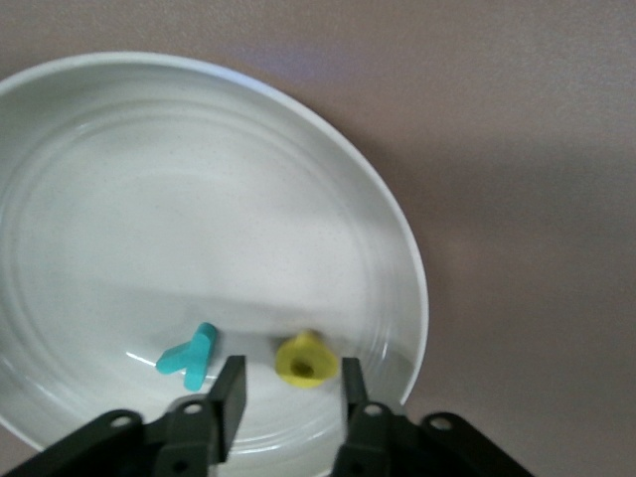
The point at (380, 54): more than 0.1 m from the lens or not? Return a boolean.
true
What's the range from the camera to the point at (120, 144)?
From where the picture was taken, the point at (120, 144) is about 0.144 m away.
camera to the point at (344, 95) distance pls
The z-distance from the camera to the point at (344, 95) is 0.141 m.
